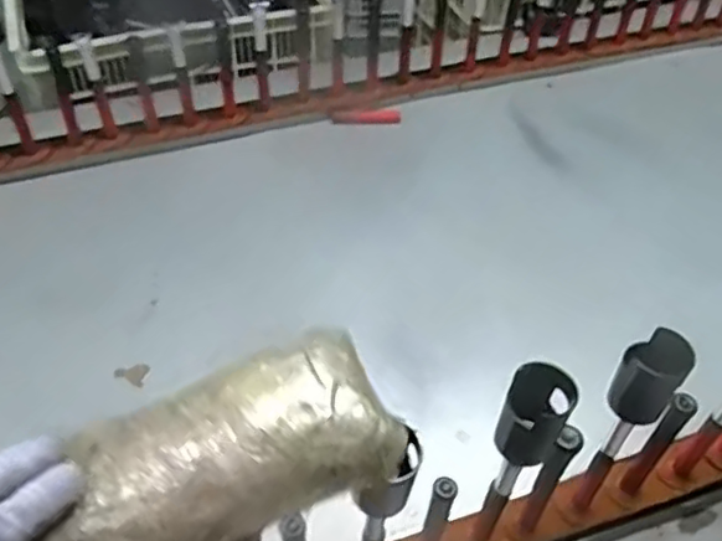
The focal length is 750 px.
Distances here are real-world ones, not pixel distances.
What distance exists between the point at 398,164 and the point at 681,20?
25.51 inches

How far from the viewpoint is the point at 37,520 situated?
0.306 meters

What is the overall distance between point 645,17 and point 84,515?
1.271m

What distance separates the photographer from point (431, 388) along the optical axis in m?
0.799

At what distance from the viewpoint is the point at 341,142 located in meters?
1.092

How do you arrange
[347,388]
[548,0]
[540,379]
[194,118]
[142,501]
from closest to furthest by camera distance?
[142,501] → [347,388] → [540,379] → [194,118] → [548,0]

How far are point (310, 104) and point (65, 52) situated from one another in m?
0.348

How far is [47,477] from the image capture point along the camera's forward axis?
1.055 feet

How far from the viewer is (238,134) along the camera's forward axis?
1071mm

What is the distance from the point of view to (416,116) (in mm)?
1124

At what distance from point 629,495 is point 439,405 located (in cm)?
20.0

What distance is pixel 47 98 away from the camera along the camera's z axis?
1.101 metres

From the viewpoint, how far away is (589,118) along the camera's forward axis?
1.088 m

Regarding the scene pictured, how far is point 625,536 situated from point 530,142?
1.873 ft

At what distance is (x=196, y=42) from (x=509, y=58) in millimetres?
493

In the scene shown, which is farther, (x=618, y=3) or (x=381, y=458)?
(x=618, y=3)

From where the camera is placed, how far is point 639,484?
0.685 m

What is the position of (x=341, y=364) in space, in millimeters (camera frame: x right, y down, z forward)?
(-10, 47, 371)

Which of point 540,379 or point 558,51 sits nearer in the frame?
point 540,379

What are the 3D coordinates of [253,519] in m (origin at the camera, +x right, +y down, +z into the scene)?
(-0.050, 0.117, 0.349)

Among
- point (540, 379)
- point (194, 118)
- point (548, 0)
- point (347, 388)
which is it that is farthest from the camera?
point (548, 0)

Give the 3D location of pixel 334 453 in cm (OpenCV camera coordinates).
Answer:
(-1.2, 8.5, 34.7)

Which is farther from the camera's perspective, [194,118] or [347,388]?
[194,118]
